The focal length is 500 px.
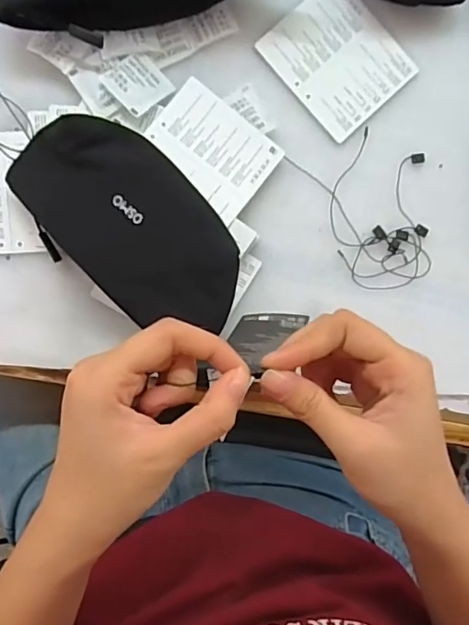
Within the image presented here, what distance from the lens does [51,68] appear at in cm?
39.6

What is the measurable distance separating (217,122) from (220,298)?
152 millimetres

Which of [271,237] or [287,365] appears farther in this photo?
[271,237]

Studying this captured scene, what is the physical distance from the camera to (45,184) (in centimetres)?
35.9

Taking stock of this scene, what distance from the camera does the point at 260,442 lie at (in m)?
0.442

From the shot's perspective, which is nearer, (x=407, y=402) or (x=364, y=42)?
(x=407, y=402)

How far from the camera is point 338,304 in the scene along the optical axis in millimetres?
398

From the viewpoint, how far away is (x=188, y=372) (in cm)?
24.5

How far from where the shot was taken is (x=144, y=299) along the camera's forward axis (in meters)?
0.345

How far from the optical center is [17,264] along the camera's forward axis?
0.390 meters

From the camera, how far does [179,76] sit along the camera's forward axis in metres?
0.404

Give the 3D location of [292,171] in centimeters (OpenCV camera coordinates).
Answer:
(4.6, -10.9, 40.0)

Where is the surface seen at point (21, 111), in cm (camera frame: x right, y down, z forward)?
(-15.8, -14.8, 39.6)

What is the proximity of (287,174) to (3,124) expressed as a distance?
21.6 centimetres

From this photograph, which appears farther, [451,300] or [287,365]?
[451,300]

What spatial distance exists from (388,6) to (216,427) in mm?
376

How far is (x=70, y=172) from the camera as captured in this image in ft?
1.148

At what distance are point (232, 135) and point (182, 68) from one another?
0.214ft

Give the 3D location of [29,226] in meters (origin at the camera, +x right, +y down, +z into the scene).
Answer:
(-0.154, -0.063, 0.392)

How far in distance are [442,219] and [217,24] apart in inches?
9.16

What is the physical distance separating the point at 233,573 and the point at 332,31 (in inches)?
16.10
